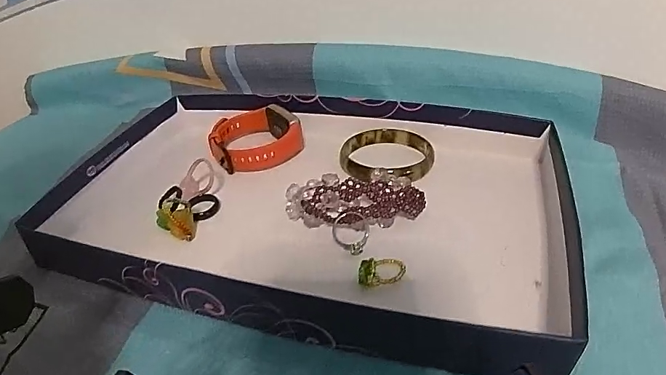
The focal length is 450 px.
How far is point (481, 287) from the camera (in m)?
0.20
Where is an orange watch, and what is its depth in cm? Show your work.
Location: (273, 119)
Endpoints: (211, 153), (301, 127)
Apparent span = √((301 − 211)² + (153 − 127)²) = 94 px
True span ≈ 6.3 cm
Distance = focal length × true span ÷ apparent span = 450 × 6.3 ÷ 94 = 30.2 cm
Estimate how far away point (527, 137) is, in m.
0.27
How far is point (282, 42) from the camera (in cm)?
39.0
